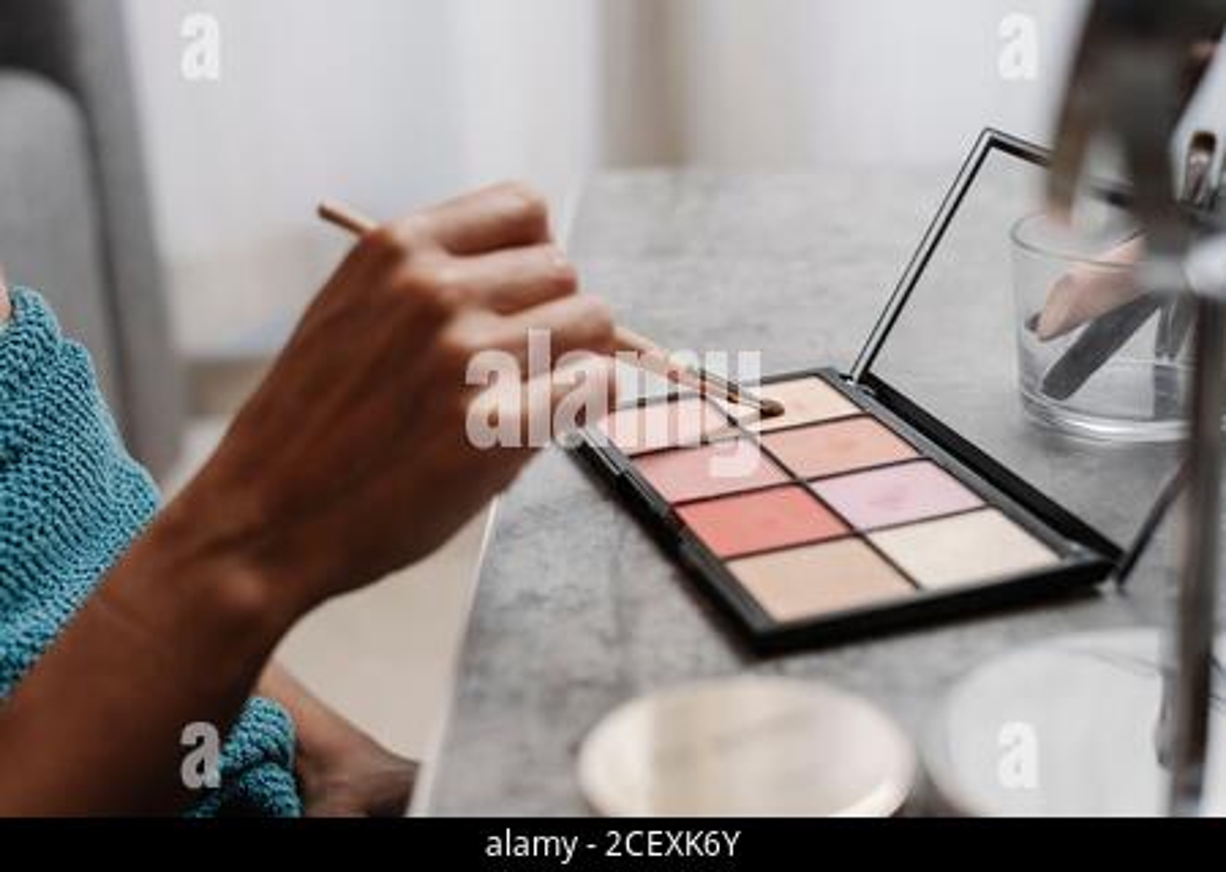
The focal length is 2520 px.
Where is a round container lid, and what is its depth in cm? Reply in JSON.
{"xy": [747, 753], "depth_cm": 66.4}
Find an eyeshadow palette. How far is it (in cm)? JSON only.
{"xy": [859, 489], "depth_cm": 78.2}
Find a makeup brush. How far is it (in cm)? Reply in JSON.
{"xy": [619, 339], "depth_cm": 75.3}
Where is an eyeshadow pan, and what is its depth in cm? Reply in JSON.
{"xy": [963, 549], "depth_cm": 74.1}
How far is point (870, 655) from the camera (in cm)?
70.9
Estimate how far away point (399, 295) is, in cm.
68.2
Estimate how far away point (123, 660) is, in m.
0.70
